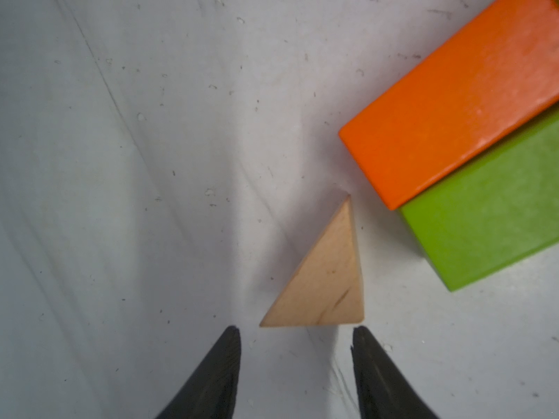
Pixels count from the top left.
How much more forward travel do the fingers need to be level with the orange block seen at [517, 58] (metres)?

0.008 m.

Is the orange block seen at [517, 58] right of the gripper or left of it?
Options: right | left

right

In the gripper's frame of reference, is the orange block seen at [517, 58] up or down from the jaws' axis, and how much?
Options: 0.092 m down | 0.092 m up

0.092 m up

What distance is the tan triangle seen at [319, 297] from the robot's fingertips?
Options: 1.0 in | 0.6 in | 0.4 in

1.0 in

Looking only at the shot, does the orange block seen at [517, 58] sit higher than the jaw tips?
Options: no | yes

yes

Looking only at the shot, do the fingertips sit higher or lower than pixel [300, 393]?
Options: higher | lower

higher

